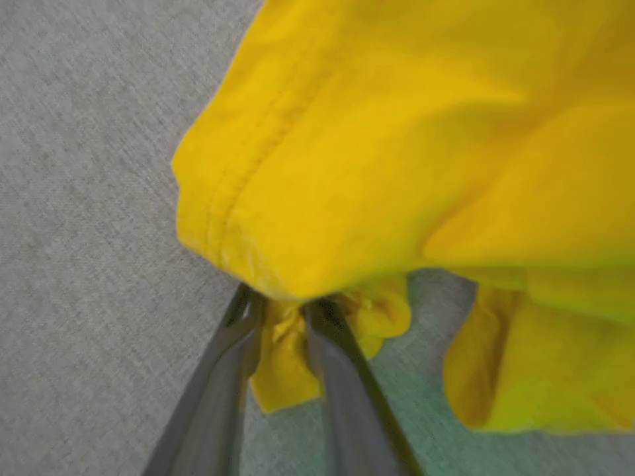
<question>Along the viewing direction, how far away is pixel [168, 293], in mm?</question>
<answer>90 mm</answer>
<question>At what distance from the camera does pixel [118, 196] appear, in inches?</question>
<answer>3.6 in</answer>
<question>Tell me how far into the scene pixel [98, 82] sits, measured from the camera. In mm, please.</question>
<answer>93 mm</answer>
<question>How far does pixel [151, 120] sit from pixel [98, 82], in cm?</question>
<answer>2.3 cm</answer>
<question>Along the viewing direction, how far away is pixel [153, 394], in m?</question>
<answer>0.089 m</answer>
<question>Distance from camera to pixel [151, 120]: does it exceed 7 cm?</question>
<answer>yep</answer>
